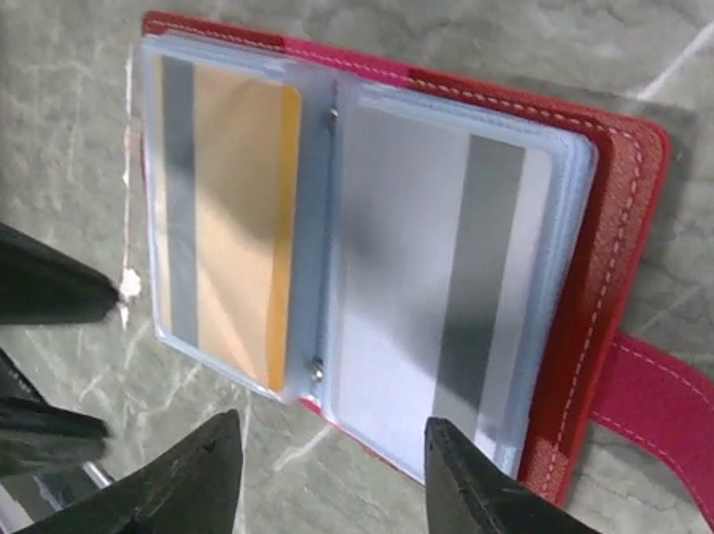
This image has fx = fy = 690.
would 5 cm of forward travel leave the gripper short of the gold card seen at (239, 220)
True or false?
true

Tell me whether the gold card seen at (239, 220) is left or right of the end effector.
For the gold card seen at (239, 220), it's left.

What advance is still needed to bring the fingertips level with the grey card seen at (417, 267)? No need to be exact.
Still 0.03 m.

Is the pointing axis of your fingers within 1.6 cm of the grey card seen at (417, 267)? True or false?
false

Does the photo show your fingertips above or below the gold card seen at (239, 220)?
In the photo, the fingertips are below the gold card seen at (239, 220).

